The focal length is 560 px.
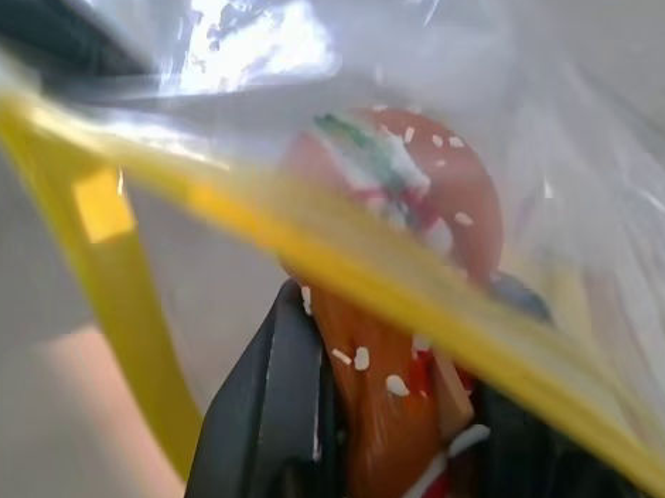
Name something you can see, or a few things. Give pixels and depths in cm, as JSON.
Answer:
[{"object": "shiny-wrapped orange snack", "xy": [391, 348], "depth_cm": 6.7}]

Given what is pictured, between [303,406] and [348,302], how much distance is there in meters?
0.014

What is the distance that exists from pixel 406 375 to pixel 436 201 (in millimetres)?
22

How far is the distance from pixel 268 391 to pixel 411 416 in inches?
0.65

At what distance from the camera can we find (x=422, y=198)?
0.235ft

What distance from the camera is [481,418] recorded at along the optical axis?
6.4 cm

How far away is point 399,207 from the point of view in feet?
0.233

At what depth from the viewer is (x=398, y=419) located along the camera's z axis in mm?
64

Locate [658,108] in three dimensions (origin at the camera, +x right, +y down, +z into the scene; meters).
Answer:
(0.132, -0.057, 0.220)

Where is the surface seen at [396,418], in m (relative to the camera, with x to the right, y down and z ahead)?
(0.007, 0.019, 0.064)

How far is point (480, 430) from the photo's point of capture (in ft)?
0.210

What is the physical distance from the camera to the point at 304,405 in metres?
0.062

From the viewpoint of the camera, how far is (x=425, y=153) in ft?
0.244

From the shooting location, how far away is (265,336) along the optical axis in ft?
0.234
